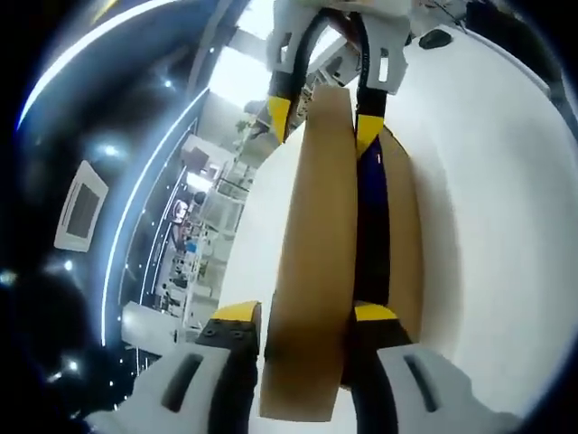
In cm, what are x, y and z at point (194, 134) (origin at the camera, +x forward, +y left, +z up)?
(478.8, 328.0, 260.2)

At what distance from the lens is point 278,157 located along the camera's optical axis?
2.666 ft

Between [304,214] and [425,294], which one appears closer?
[304,214]

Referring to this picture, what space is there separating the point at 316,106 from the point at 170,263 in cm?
600.9

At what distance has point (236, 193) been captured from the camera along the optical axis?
361.6 centimetres

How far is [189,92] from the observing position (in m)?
3.31

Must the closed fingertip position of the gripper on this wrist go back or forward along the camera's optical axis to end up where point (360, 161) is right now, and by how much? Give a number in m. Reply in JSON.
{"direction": "forward", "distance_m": 0.035}

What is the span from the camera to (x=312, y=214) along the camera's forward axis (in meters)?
0.11

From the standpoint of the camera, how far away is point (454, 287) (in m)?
0.14

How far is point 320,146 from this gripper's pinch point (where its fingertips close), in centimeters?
10.4

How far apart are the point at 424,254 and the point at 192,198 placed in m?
3.60

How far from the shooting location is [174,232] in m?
4.72

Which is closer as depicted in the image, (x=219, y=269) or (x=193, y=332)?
(x=193, y=332)

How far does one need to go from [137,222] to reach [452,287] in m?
5.33

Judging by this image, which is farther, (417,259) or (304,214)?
(417,259)

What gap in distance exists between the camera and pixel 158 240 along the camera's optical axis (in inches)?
173.51

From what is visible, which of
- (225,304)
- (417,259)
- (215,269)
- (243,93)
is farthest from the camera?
(243,93)

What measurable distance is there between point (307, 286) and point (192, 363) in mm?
67

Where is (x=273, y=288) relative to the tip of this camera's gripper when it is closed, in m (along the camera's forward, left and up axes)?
(0.306, 0.064, -0.116)

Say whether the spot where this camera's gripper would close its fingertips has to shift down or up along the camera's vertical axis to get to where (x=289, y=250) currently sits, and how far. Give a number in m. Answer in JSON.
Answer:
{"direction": "up", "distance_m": 0.033}

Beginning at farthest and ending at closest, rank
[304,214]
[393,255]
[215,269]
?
[215,269] → [393,255] → [304,214]

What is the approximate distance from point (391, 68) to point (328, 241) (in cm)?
12.8

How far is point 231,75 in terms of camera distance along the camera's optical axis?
357.9cm

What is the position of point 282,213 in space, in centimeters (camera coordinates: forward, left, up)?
(54.7, 5.4, 1.4)

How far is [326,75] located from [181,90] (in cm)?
357.7

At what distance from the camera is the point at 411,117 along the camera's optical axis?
0.26m

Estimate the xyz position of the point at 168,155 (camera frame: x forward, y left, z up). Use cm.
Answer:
(386.6, 344.0, 162.8)
